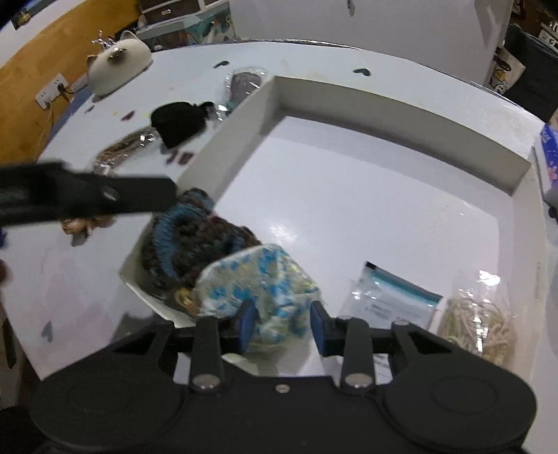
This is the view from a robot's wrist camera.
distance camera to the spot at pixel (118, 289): 8.9 inches.
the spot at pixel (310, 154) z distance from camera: 10.3 inches.
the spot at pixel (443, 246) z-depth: 7.9 inches.
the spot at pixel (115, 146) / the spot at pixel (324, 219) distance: 12.7 inches.
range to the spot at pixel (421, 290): 7.0 inches.
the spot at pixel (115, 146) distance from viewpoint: 12.1 inches.
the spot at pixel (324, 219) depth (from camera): 9.0 inches.
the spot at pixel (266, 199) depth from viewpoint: 9.6 inches.
